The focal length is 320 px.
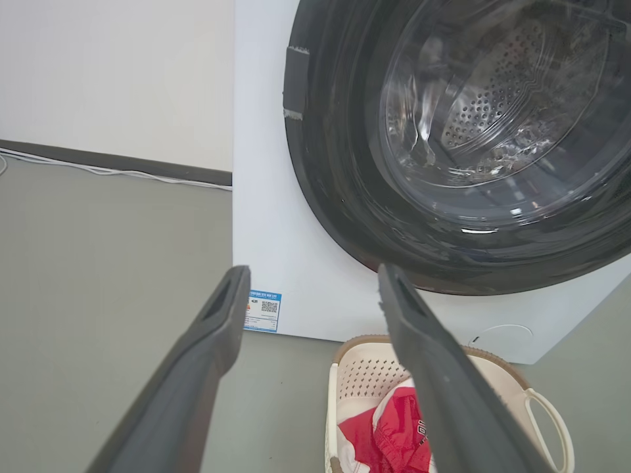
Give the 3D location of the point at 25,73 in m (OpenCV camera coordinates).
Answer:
(-0.795, -0.446, 0.826)

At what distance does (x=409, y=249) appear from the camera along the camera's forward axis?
0.435m

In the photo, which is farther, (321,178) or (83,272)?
(83,272)

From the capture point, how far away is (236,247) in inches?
18.75

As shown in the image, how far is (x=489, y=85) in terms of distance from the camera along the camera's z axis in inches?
13.90

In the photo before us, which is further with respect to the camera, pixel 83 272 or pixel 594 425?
pixel 83 272

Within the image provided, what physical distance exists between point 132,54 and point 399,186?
2.645 feet

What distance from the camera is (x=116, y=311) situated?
0.613 metres

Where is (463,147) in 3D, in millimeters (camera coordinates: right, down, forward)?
(187, -113, 397)

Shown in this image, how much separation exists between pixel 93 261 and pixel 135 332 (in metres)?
0.230

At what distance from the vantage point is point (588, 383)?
615mm

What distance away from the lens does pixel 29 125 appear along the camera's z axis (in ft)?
3.034

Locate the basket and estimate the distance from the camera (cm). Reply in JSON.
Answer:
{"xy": [360, 375], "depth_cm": 51.5}

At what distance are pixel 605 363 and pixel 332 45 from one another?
83.8 centimetres

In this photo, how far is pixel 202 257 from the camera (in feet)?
2.465

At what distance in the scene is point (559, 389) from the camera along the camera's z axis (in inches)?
23.56

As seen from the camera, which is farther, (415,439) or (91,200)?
(91,200)

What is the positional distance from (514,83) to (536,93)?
32 millimetres
